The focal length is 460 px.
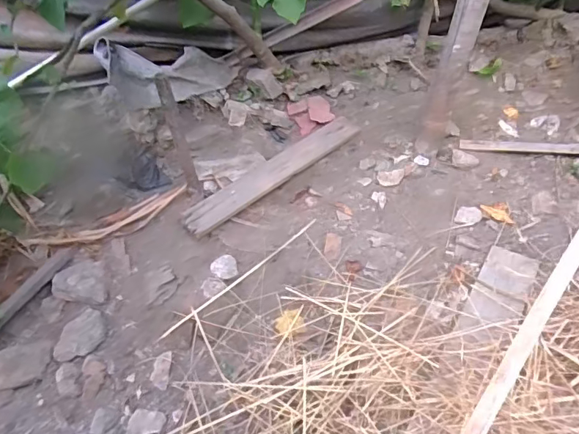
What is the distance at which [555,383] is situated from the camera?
31.71 inches

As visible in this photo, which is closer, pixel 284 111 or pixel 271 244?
pixel 271 244

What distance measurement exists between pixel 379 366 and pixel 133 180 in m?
0.82

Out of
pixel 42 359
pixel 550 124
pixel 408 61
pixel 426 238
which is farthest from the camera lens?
pixel 408 61

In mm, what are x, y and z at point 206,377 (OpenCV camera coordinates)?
(-167, 324, 935)

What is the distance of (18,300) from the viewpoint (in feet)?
3.32

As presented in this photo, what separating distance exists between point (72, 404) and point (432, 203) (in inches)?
36.92

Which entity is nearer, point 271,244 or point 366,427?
point 366,427

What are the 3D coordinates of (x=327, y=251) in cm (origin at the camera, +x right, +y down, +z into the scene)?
(8.9, 8.2, 109.7)

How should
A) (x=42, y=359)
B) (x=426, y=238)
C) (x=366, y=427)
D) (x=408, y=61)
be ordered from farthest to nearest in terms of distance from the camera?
(x=408, y=61) > (x=426, y=238) > (x=42, y=359) > (x=366, y=427)

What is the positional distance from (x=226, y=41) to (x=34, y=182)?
69.8cm

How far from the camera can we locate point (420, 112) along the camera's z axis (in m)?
1.38

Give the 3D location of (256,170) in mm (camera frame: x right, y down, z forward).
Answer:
(-89, -125, 1243)

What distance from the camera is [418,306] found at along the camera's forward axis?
38.81 inches

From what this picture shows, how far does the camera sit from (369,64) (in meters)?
1.49

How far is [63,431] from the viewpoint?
0.88m

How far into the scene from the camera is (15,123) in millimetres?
1015

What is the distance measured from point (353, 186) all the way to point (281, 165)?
203 mm

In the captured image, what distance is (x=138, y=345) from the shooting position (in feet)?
3.23

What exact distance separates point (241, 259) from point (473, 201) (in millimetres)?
611

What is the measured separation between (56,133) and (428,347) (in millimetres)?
1256

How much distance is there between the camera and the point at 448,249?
110.2cm
